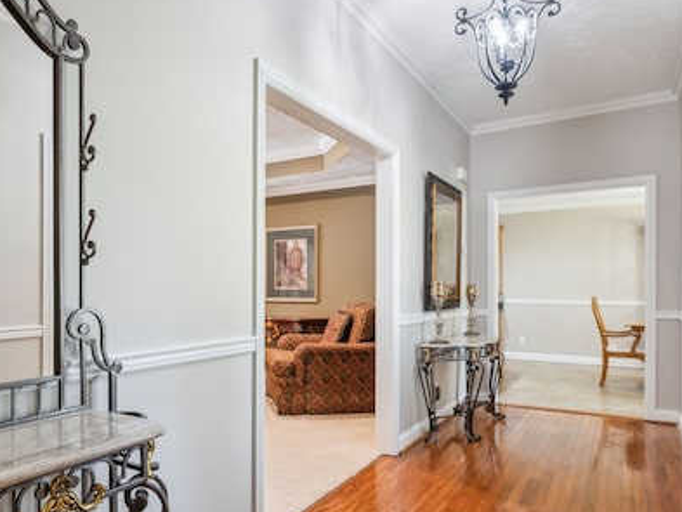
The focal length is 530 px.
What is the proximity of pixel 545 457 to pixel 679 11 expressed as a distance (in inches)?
110

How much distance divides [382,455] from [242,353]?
1868 millimetres

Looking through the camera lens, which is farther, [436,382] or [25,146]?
[436,382]

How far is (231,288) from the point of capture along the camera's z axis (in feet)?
6.67

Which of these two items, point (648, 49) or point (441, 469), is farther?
point (648, 49)

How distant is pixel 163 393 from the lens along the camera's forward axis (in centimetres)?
168

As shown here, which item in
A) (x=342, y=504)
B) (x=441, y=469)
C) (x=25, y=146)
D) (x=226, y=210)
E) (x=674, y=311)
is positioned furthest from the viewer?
(x=674, y=311)

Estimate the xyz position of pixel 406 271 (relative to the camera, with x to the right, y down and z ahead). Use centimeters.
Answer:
(45, 12, 386)

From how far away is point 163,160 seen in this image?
173cm

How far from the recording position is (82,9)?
1478 mm

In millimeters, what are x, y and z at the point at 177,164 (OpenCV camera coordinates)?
(-565, -314, 1783)

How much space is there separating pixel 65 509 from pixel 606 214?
839cm

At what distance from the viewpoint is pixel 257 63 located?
221 cm

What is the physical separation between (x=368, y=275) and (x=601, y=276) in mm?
3762

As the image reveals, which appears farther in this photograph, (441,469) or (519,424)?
(519,424)

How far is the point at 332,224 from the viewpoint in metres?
6.73

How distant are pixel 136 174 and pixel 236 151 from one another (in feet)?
1.80

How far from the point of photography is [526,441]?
3955 mm

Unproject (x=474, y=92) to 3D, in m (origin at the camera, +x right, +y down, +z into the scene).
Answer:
(1.04, -1.30, 4.53)

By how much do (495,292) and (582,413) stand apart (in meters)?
1.32

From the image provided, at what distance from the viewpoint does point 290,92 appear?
2433 millimetres

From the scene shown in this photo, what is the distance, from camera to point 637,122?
16.2 ft

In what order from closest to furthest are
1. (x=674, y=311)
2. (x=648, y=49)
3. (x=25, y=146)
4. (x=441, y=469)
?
(x=25, y=146) < (x=441, y=469) < (x=648, y=49) < (x=674, y=311)
